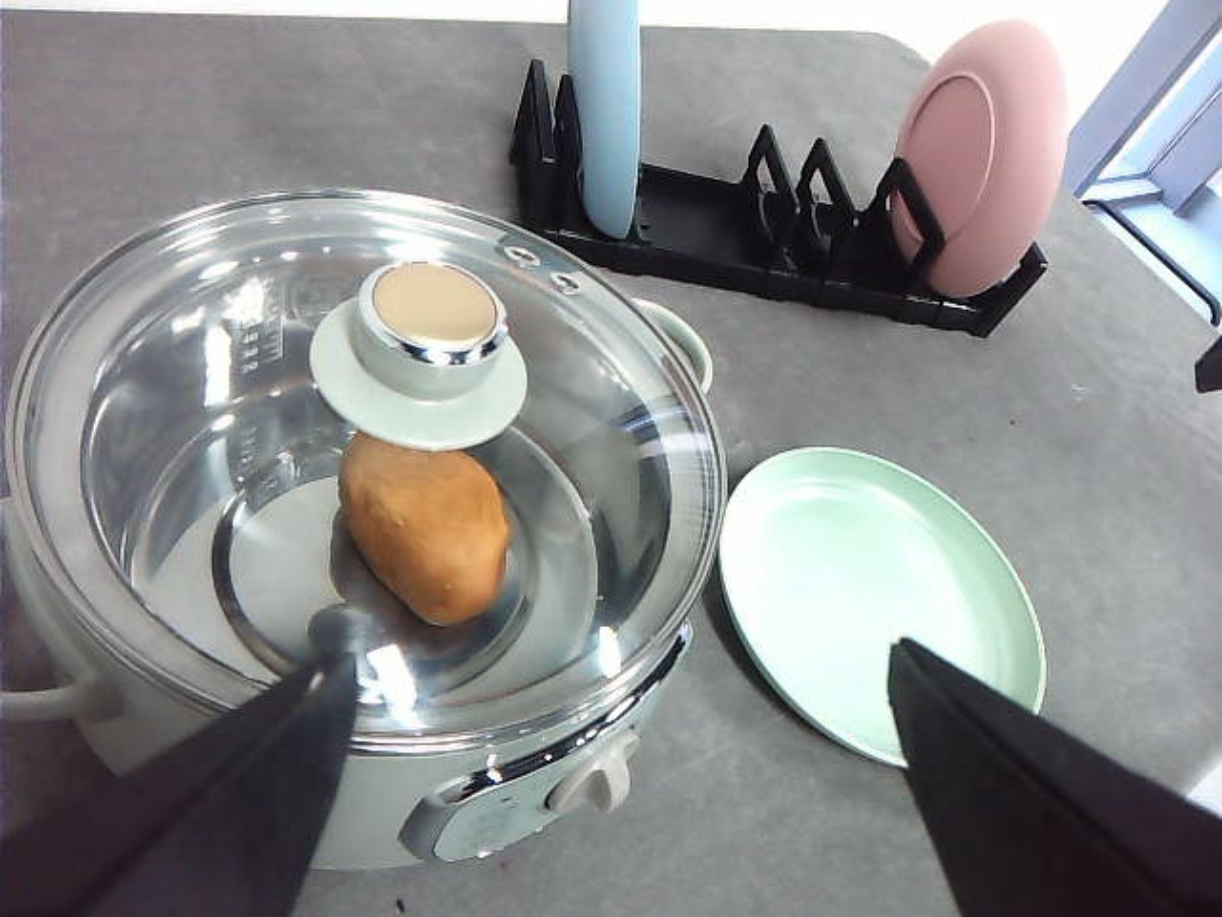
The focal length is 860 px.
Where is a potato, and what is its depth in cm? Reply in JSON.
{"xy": [426, 520], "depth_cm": 33.5}
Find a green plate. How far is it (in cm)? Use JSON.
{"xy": [850, 558], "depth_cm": 54.1}
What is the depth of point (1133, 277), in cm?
90.9
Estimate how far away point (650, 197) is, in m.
0.70
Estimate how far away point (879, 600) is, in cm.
52.6
